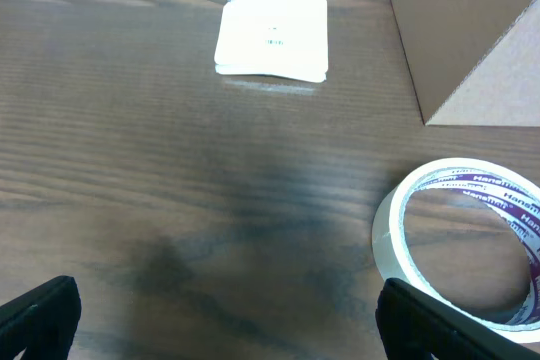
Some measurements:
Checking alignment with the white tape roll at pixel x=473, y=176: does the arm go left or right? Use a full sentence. Relative to the end effector, the white tape roll at pixel x=473, y=176 falls on the right.
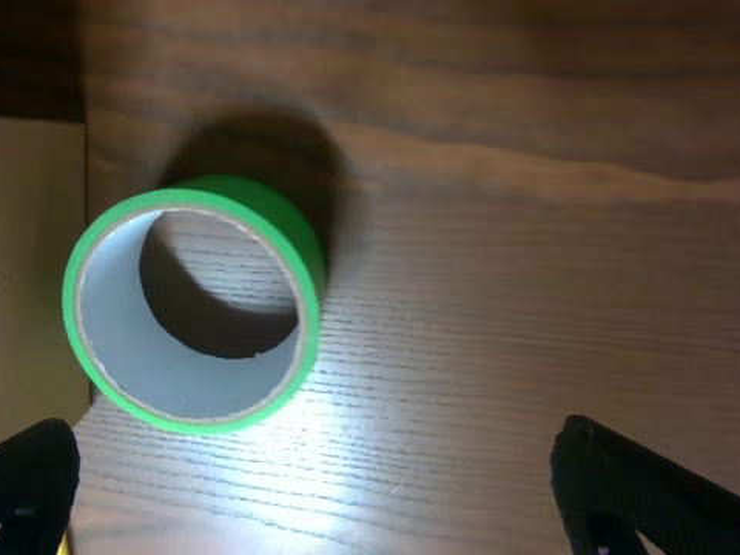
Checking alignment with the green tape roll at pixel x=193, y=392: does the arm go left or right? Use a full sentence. Relative to the end effector, the green tape roll at pixel x=193, y=392 falls on the left.
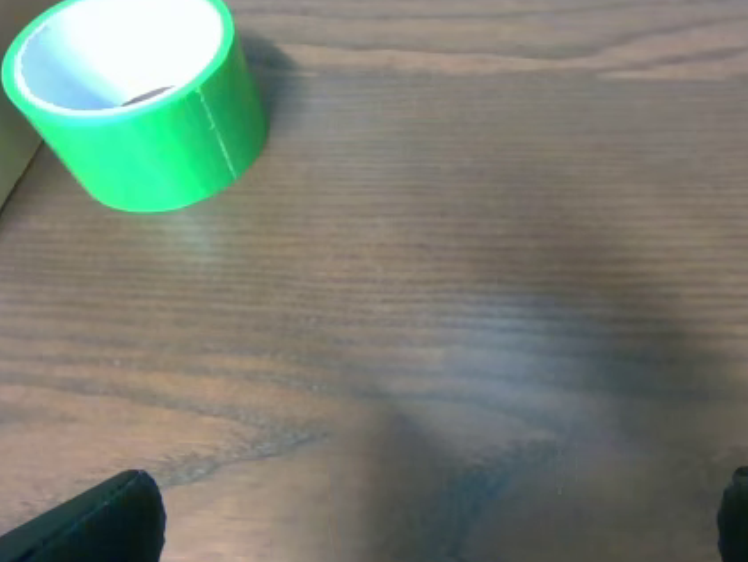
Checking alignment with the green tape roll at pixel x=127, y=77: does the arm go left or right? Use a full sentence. Relative to the end effector, the green tape roll at pixel x=127, y=77 falls on the left.
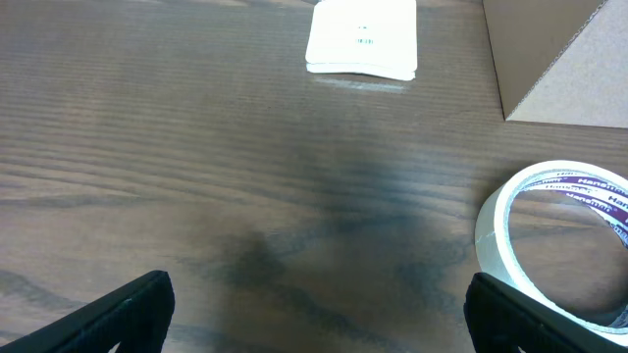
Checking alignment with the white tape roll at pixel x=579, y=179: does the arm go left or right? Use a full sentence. Relative to the end effector, the white tape roll at pixel x=579, y=179 falls on the right.
